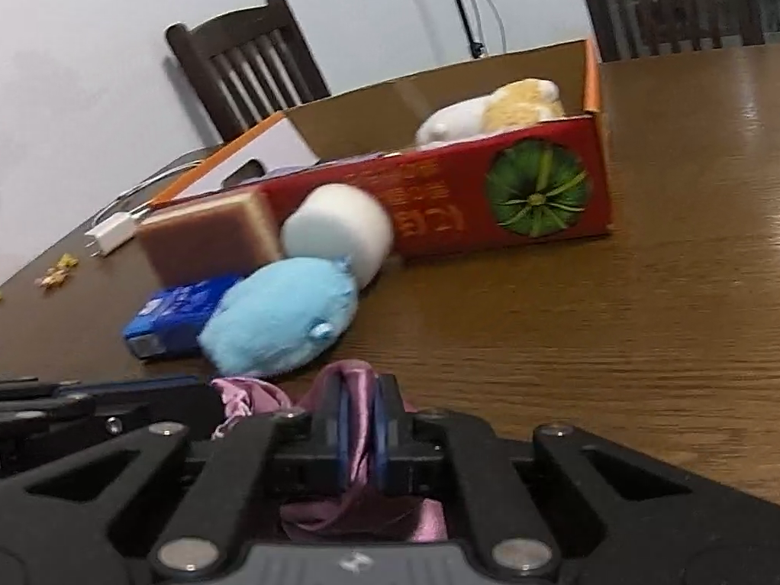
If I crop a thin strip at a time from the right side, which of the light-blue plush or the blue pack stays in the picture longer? The blue pack
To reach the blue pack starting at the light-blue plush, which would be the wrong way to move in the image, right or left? Right
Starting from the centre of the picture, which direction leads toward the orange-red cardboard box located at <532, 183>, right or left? Right
